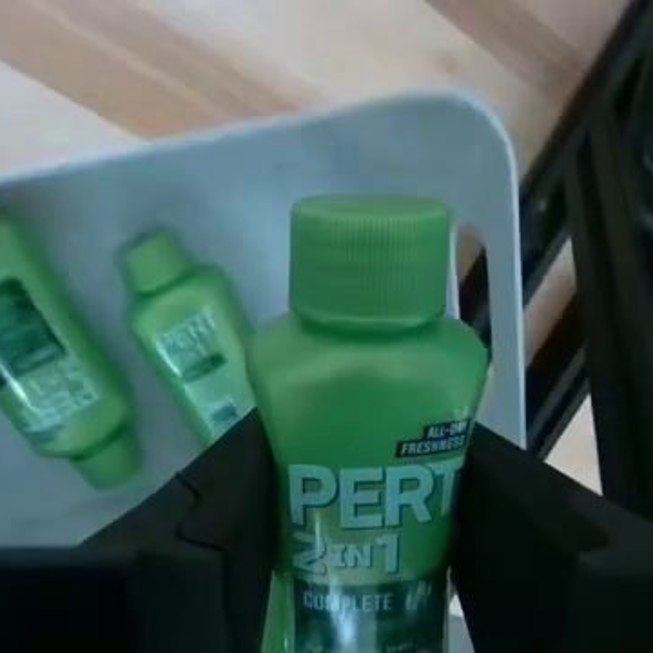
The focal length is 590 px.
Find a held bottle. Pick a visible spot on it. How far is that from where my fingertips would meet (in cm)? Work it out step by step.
Where the fingertips would meet: at (359, 429), depth ≈ 10.9 cm
Held bottle: at (369, 436), depth ≈ 7.9 cm
Forward = object depth - fingertip depth = 7.9 - 10.9 = -3.0 cm
Right of the fingertips ≈ -0.2 cm
Down from the fingertips ≈ -0.4 cm
Distance = sqrt(forward^2 + right^2 + down^2) = sqrt((-3.0)^2 + (-0.2)^2 + (-0.4)^2) = 3.0 cm
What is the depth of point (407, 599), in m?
0.09
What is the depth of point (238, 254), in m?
0.22
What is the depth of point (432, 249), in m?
0.08
